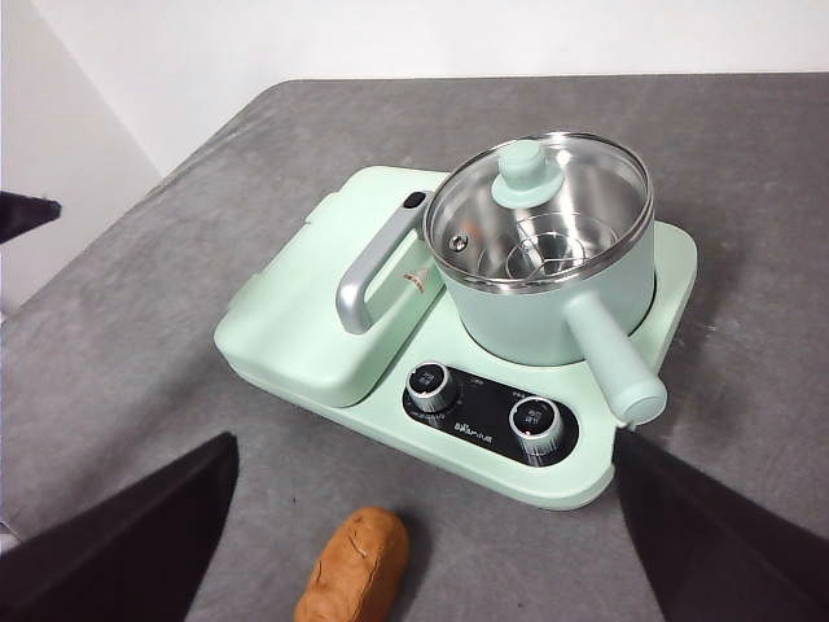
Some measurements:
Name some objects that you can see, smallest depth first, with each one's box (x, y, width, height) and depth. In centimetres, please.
- brown sausage-shaped toy: [294, 507, 115, 115]; 37.1 cm
- mint green electric cooker: [215, 132, 482, 377]; 40.1 cm
- glass pot lid: [424, 132, 229, 161]; 41.3 cm
- mint green pot: [337, 132, 330, 293]; 41.6 cm

